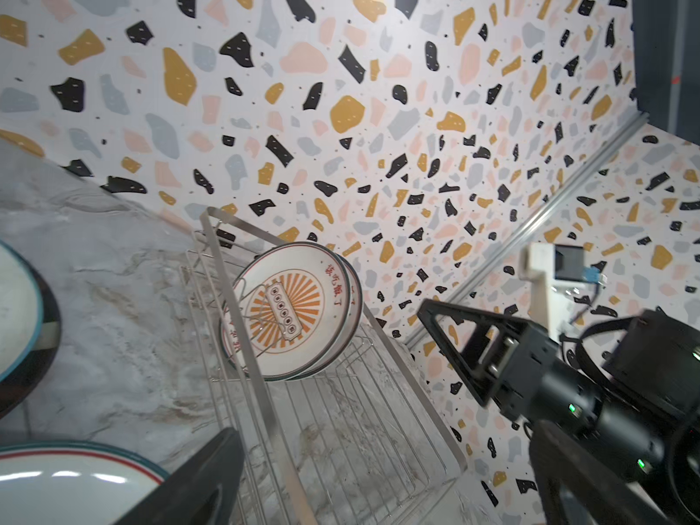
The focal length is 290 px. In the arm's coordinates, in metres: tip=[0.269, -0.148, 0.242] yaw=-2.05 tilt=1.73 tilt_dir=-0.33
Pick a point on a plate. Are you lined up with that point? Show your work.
Plate: at (67, 476)
Where the gripper would land if lowered vertically: below the picture
Gap right in the picture ≈ -0.083 m
Gap up in the picture ≈ 0.074 m
Picture right, in the arm's axes = (cos(yaw), sin(yaw)) = (cos(-2.05), sin(-2.05)) = (-0.461, -0.887)
Picture up, in the arm's axes = (-sin(yaw), cos(yaw)) = (0.887, -0.461)
Move = gap right × picture right + gap up × picture up = -0.083 × (-0.461, -0.887) + 0.074 × (0.887, -0.461) = (0.104, 0.040) m
Goal = tip + move = (0.269, -0.148) + (0.104, 0.040) = (0.373, -0.108) m
Distance to move = √(0.104² + 0.040²) = 0.111 m
Lined up (within 0.02 m)? 0.111 ≥ 0.02, so no
